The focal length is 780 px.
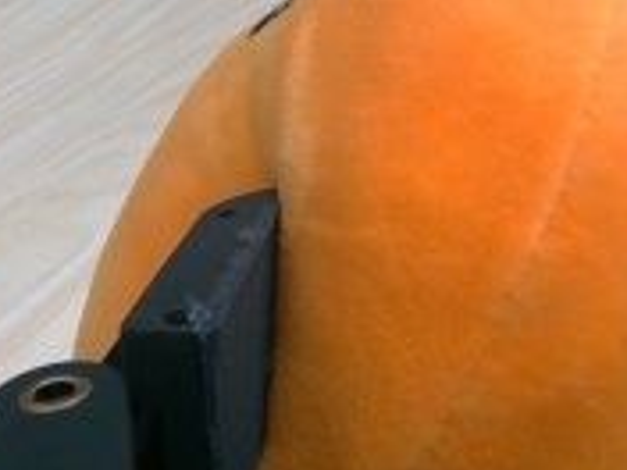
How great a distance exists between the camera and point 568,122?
78mm

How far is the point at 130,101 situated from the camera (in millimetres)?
278

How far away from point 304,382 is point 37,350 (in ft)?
0.46

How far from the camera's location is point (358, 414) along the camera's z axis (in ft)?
0.26

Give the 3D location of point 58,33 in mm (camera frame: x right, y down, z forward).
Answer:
(-96, -77, 307)

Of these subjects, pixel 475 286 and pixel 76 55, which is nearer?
pixel 475 286

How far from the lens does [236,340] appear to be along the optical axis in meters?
0.07

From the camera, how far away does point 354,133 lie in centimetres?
8.1

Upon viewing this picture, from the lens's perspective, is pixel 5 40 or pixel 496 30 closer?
pixel 496 30

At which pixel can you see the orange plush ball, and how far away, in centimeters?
(504,211), 7.6 centimeters

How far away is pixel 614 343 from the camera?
75 mm

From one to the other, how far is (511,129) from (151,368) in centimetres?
4.1

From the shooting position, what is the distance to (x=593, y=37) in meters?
0.08

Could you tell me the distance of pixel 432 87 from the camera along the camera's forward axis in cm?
8.0

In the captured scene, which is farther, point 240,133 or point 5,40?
point 5,40

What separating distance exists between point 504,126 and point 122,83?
0.749 feet

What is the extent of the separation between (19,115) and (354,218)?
0.22m

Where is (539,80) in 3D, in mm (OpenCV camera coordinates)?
(24, -16, 79)
